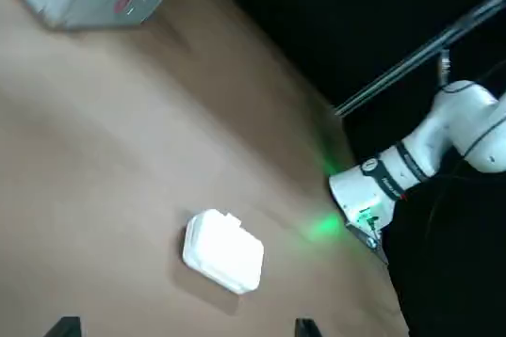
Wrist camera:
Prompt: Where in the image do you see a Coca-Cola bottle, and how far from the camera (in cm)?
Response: Coca-Cola bottle not found

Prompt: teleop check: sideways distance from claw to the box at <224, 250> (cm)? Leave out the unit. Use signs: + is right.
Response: 2.2

